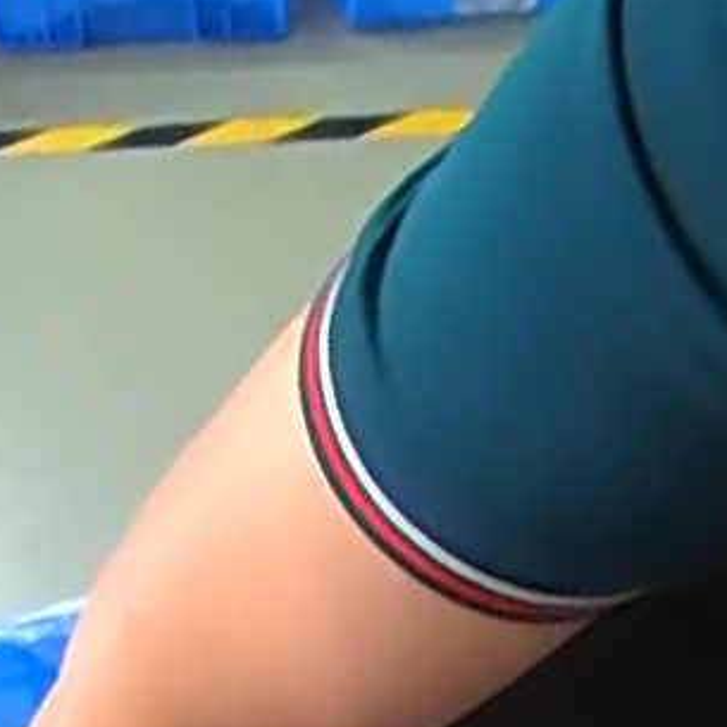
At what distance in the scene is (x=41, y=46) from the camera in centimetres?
155.1

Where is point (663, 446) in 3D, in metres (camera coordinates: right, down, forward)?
(0.054, 0.015, 0.308)

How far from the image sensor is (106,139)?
153.3 cm

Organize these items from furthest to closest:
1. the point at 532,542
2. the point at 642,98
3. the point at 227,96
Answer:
the point at 227,96
the point at 532,542
the point at 642,98

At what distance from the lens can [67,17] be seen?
1533 mm

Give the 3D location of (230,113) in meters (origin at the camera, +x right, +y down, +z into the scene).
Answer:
(-0.120, -0.222, 1.523)

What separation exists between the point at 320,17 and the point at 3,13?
28.4cm

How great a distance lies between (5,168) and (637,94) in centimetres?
128.1

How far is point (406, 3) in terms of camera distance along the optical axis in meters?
1.575

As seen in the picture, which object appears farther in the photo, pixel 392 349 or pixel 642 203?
pixel 392 349

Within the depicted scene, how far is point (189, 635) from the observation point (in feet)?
1.183

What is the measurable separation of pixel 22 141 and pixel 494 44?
1.435 feet

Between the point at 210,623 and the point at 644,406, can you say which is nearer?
the point at 644,406

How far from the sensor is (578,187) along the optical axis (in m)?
0.295

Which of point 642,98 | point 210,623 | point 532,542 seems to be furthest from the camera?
point 210,623

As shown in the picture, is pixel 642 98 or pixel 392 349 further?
pixel 392 349

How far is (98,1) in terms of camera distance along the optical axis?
60.90 inches

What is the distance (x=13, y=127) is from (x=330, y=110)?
0.302 m

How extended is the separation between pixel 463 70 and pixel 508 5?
0.088 metres

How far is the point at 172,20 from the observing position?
154.0 centimetres

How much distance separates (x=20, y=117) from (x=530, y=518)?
1.329 m

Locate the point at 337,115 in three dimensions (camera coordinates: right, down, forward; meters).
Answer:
(-0.024, -0.218, 1.522)

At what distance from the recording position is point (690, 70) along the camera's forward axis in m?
0.277
